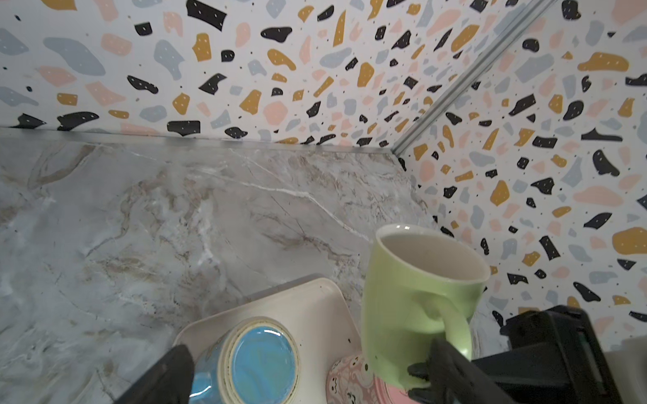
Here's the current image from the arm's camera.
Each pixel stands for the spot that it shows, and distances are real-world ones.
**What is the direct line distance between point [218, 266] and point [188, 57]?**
11 inches or so.

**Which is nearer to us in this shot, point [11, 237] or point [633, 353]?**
Point [633, 353] is closer.

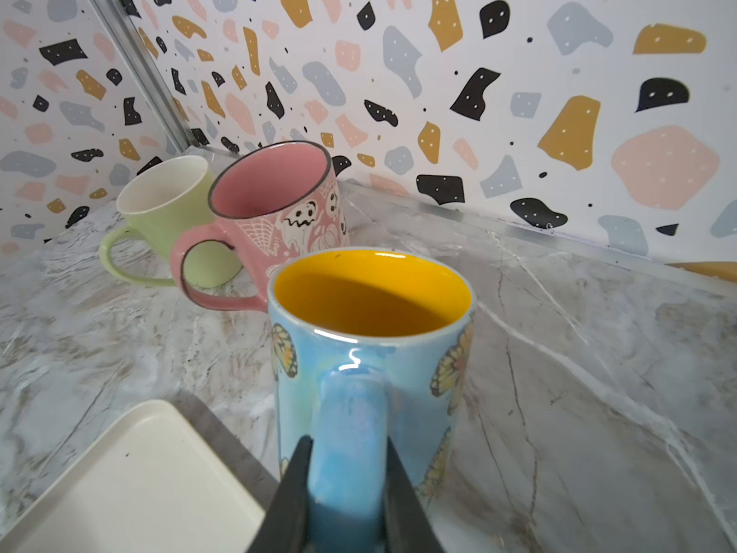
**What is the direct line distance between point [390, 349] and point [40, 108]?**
26 inches or so.

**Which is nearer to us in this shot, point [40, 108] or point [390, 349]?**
Point [390, 349] is closer.

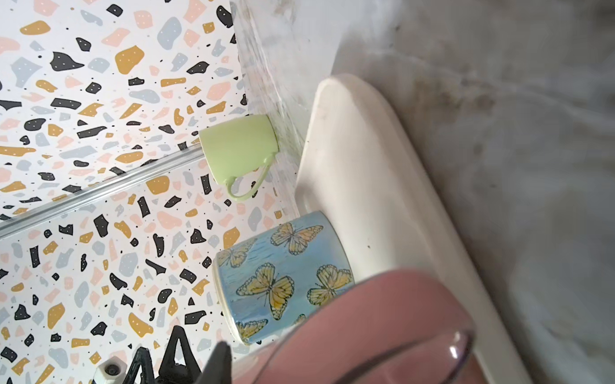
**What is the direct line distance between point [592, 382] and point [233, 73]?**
25 inches or so.

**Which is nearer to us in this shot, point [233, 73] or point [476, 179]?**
Point [476, 179] is closer.

